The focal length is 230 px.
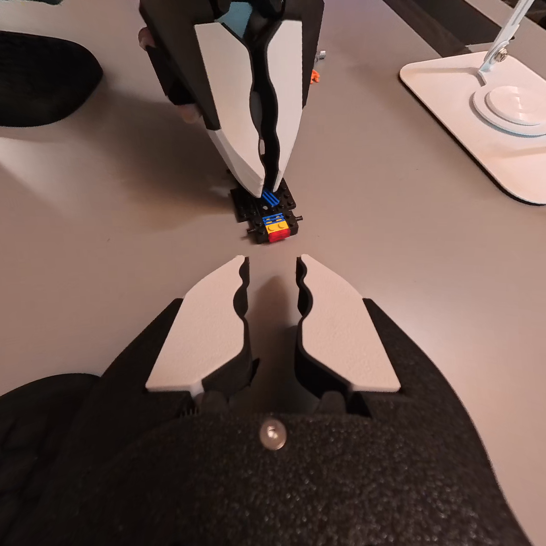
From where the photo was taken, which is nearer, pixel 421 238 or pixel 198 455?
pixel 198 455

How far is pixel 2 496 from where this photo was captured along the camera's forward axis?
0.099 m

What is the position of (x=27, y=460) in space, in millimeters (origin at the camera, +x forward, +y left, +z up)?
(105, 112, -86)

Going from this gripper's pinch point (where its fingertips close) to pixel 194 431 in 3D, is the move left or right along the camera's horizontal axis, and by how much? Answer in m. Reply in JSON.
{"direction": "left", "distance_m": 0.017}

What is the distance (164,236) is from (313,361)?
0.510 feet

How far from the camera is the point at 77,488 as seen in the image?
45 millimetres

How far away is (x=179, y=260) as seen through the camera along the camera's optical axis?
17.0 centimetres

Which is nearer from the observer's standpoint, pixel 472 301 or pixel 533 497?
pixel 533 497

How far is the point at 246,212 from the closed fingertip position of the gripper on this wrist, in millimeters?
62

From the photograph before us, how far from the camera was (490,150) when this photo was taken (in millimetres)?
225

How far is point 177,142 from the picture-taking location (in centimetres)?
22.1

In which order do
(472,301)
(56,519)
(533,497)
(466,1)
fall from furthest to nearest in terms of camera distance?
(466,1) > (472,301) > (533,497) > (56,519)

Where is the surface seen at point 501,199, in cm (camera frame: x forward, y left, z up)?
(20.4, -20.3, 6.5)

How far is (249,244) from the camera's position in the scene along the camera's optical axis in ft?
0.584

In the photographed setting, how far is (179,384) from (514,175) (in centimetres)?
31.4

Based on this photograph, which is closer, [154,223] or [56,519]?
[56,519]

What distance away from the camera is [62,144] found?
214 mm

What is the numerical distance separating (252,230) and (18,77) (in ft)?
0.926

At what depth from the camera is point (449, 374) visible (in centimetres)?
14.5

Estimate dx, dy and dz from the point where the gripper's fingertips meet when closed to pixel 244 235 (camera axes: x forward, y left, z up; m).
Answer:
(0.037, 0.023, 0.021)

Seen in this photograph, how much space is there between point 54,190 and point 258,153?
0.589 ft

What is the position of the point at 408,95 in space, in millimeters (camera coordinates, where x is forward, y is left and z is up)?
(264, -156, 204)

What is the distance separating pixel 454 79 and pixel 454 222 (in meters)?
0.214

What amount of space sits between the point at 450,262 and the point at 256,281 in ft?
0.492

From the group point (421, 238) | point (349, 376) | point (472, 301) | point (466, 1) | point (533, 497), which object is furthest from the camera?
point (466, 1)

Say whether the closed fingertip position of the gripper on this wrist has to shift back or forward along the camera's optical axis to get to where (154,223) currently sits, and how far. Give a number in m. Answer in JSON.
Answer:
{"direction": "forward", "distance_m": 0.038}

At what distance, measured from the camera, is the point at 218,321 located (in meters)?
0.083
